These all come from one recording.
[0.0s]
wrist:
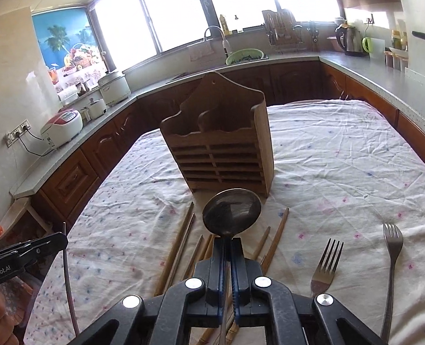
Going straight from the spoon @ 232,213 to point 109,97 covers 187.8cm.
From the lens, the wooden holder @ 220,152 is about 28.2cm away.
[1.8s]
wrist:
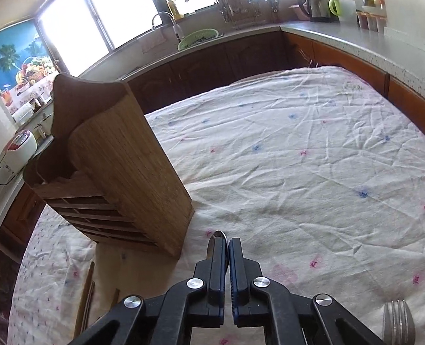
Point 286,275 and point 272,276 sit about 1.0cm from each other.
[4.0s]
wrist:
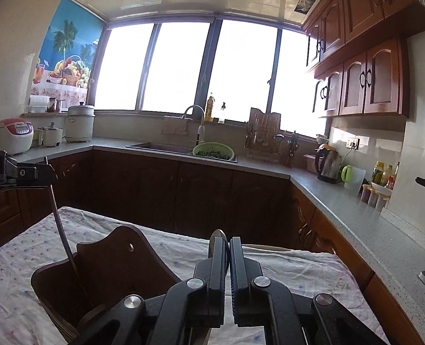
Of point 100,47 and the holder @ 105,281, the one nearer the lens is the holder @ 105,281.
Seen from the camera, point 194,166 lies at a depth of 127.6cm.
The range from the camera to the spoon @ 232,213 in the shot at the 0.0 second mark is 11.5cm.
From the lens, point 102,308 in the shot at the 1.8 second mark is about 15.3cm away.
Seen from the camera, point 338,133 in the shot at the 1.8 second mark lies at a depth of 21.1cm.
